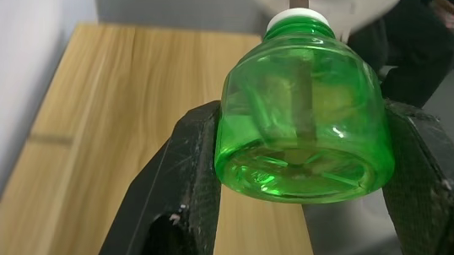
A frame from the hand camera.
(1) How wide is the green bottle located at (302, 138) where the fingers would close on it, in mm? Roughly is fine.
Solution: 39 millimeters
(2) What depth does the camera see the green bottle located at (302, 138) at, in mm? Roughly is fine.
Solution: 68 millimeters
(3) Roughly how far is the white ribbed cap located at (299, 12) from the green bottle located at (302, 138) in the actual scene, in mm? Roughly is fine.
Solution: 42 millimeters
